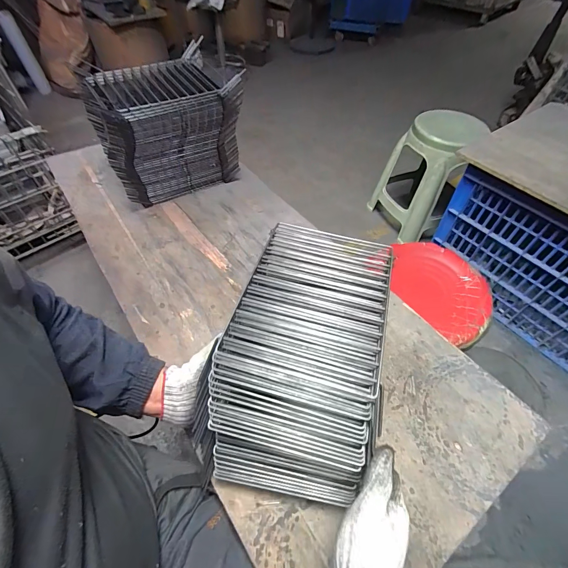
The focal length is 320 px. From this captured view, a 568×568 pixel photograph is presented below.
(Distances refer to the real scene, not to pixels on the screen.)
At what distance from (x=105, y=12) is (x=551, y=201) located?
275.8 centimetres

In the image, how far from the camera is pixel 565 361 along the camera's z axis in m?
1.087

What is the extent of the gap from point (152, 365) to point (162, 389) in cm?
3.5

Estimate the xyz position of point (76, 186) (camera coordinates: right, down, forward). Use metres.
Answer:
(-0.552, -0.259, 0.844)

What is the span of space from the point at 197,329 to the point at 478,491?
50.3 centimetres

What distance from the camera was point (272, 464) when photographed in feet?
1.321

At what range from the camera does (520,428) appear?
19.38 inches

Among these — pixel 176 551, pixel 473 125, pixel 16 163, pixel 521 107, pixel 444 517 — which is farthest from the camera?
pixel 521 107

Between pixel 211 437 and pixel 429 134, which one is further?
pixel 429 134

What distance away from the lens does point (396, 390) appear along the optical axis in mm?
530

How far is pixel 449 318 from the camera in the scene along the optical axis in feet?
2.579

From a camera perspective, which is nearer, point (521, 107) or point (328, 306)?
point (328, 306)

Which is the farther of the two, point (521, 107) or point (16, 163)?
point (521, 107)

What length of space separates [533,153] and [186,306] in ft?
3.958

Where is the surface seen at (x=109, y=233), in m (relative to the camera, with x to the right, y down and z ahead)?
(-0.406, -0.117, 0.735)

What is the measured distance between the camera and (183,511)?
41.2 cm

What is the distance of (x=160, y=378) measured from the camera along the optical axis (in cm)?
42.4

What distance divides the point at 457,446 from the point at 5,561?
52.4 cm

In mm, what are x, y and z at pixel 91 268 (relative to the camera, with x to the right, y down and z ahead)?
(-845, -67, 1387)

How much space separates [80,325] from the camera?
0.425m

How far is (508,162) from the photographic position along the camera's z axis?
1.015 meters

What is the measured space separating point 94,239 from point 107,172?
0.254m

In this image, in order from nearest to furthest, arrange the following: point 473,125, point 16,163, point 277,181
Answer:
point 16,163, point 473,125, point 277,181
